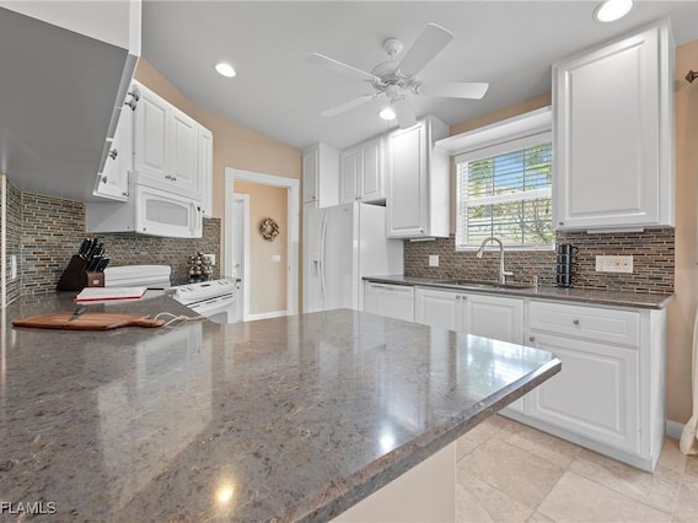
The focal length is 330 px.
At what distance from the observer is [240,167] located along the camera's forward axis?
3871 millimetres

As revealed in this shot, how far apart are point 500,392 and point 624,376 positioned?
5.67 feet

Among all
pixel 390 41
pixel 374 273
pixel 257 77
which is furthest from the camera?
pixel 374 273

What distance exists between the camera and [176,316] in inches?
47.5

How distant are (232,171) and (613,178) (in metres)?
3.50

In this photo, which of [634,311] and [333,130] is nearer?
[634,311]

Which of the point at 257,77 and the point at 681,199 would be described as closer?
the point at 681,199

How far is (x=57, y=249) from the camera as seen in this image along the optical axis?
2355 millimetres

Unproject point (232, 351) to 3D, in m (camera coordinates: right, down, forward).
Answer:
(-0.26, 0.21, 0.77)

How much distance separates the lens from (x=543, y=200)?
8.59ft

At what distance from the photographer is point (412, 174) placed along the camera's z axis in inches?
126

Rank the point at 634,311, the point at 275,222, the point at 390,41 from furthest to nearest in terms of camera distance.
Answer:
1. the point at 275,222
2. the point at 390,41
3. the point at 634,311

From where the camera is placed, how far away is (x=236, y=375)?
62cm

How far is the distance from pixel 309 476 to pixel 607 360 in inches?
80.9

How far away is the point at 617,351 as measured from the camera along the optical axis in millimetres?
1714

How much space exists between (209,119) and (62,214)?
1.81 m

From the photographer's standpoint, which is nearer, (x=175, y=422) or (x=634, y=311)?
(x=175, y=422)

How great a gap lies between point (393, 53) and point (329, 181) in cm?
193

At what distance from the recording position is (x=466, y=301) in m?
2.36

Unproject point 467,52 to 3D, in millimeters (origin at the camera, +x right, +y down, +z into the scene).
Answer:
(800, -1407, 2195)

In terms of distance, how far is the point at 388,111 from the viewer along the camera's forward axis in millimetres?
2750

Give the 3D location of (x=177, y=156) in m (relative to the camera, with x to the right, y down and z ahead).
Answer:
(-1.42, -0.87, 2.84)

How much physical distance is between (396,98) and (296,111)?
151cm
